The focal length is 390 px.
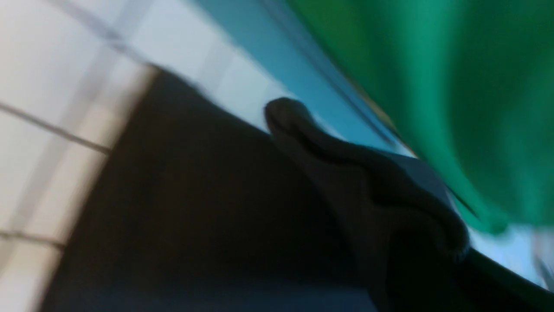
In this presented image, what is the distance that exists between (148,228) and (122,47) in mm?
72

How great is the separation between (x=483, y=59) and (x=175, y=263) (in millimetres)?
214

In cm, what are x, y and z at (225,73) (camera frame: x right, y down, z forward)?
(-2.5, -4.1, 18.2)

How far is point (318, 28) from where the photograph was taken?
217 millimetres

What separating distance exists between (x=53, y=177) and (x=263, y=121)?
10.1 cm

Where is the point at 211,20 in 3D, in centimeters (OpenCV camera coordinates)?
(-2.9, -6.1, 17.1)

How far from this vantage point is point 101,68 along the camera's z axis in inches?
5.50

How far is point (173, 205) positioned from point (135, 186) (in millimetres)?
19

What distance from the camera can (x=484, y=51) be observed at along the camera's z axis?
236 mm

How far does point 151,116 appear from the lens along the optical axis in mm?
158

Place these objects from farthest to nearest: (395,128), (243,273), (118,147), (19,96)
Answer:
(395,128)
(243,273)
(118,147)
(19,96)

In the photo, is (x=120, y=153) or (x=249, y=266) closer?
(x=120, y=153)

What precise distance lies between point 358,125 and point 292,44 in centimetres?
9.1

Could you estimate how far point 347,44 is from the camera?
0.228m

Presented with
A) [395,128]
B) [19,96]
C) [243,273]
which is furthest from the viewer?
[395,128]

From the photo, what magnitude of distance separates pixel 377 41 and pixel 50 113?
17.1 centimetres

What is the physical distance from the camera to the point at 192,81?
17.0cm

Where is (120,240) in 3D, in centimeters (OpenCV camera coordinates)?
(-6.2, 3.1, 15.4)

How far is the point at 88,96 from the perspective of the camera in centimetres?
13.8

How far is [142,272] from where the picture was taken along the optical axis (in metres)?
0.161

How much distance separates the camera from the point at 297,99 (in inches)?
8.77

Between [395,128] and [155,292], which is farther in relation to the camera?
[395,128]

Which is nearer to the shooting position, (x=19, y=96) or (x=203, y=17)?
(x=19, y=96)
